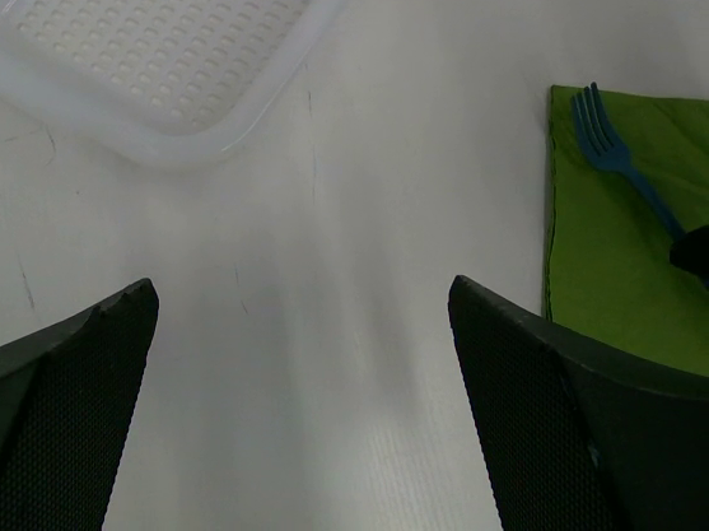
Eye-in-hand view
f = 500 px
Along the image's vertical axis, the fork near (x=620, y=163) is displaced from the napkin near (x=620, y=289) in this direction: up.
To align with the gripper, the napkin near (x=620, y=289) must be shifted in the image frame to the left.
On the horizontal axis of the image, the fork near (x=620, y=163) is positioned relative to the gripper on the right.
